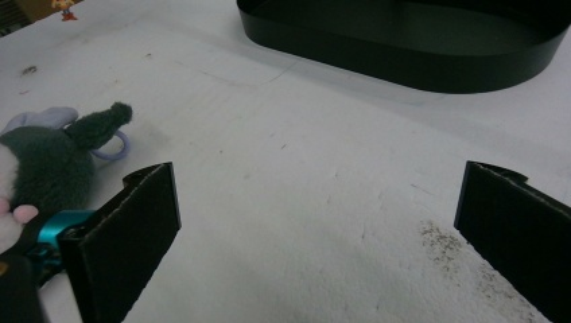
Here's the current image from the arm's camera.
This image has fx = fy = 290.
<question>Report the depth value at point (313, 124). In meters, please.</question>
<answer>0.208 m</answer>
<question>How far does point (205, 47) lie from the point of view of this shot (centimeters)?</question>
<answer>31.3 cm</answer>
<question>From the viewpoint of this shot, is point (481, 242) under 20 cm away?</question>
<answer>yes</answer>
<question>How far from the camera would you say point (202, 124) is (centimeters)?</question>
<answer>22.7 cm</answer>
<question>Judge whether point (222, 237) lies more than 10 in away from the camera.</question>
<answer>no</answer>
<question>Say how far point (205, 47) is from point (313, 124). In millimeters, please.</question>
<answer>176 mm</answer>
